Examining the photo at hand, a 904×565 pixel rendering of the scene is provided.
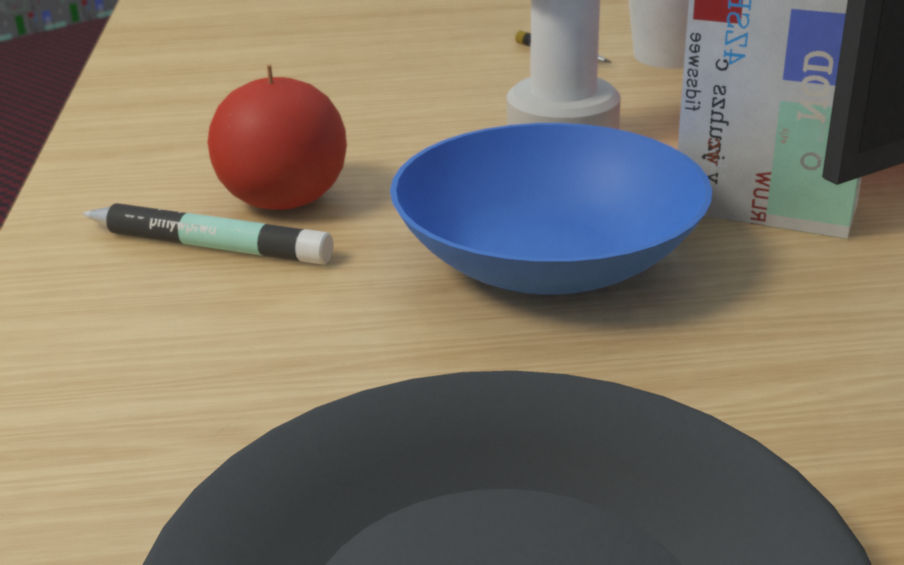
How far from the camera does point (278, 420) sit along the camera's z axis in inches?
18.85

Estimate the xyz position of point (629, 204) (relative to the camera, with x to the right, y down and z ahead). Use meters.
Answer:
(0.095, -0.042, 0.613)

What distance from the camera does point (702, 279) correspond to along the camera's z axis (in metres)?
0.569

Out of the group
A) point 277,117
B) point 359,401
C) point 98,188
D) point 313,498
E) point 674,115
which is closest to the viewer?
point 313,498

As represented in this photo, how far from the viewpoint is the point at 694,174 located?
1.909 feet

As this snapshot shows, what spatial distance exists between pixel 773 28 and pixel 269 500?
336mm

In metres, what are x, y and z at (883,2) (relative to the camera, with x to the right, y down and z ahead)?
(0.154, -0.100, 0.410)

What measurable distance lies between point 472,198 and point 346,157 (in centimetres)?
12.0

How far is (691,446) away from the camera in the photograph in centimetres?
42.7

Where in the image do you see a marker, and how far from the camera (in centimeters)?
(216, 232), 60.0 centimeters

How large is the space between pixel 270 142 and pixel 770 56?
10.16 inches

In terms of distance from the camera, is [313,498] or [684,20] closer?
[313,498]

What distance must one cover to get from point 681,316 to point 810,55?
14.5cm

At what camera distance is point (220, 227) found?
23.62 inches

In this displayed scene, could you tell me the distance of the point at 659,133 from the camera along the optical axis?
727mm

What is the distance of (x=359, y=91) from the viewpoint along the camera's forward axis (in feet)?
2.649

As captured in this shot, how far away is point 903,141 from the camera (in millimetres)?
451

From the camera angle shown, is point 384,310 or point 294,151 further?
point 294,151
